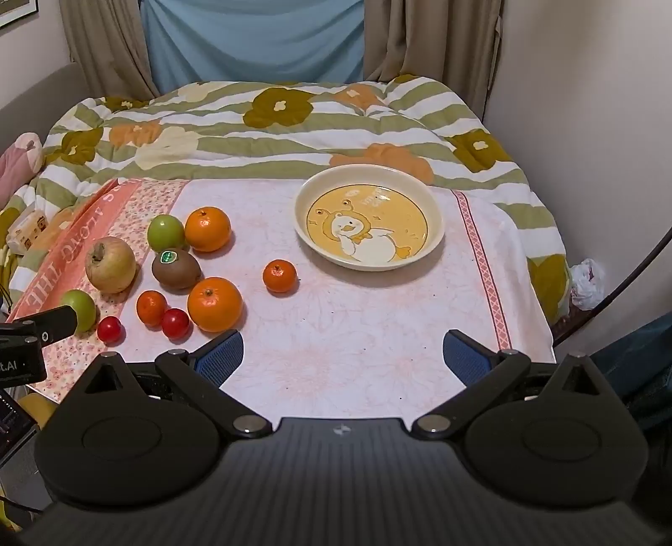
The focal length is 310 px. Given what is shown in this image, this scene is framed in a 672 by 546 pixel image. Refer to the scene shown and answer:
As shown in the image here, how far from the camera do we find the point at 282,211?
0.43 meters

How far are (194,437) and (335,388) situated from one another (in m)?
0.25

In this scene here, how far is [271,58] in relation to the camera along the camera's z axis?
4.306 feet

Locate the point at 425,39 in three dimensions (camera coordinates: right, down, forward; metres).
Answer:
(0.352, -0.915, 1.032)

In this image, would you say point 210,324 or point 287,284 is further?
point 287,284

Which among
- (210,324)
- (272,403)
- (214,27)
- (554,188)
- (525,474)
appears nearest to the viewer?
(525,474)

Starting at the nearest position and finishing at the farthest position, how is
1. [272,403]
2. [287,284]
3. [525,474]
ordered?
[525,474]
[272,403]
[287,284]

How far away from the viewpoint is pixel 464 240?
0.41 meters

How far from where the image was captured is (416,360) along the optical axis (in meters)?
0.30

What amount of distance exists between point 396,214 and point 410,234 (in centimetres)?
4.1

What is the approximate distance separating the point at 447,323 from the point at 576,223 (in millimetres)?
838

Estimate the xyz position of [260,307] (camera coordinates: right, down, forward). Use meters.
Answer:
(-0.088, 0.052, 0.334)

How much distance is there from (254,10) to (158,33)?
1.735 ft

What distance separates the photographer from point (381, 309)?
337 millimetres

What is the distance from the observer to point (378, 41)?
110.5cm

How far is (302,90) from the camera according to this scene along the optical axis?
1.04 metres

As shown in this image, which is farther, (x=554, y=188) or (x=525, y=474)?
(x=554, y=188)

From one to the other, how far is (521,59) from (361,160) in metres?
0.88

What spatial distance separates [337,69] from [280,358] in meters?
1.53

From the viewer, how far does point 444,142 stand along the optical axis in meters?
0.89

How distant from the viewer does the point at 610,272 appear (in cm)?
65.2

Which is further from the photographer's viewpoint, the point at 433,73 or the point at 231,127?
the point at 433,73

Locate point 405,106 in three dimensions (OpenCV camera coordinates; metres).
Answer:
(0.251, -0.598, 1.097)
